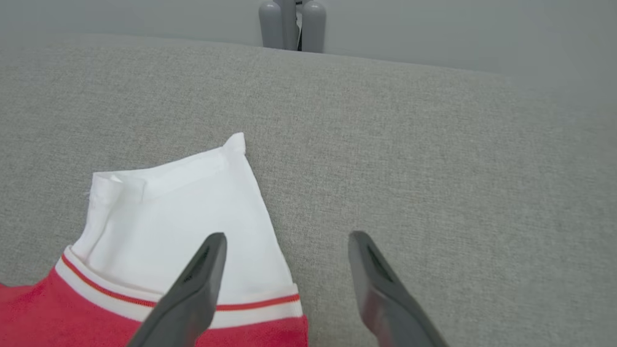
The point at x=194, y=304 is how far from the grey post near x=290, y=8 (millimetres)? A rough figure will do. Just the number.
566
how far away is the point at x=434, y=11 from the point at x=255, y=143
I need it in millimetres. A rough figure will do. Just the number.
427
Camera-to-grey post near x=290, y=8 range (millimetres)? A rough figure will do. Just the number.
546
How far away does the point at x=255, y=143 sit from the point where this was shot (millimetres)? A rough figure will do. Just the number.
233
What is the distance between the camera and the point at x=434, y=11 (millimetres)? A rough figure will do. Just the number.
513
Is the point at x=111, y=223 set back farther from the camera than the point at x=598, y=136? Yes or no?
no
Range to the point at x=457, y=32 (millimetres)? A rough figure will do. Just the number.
530
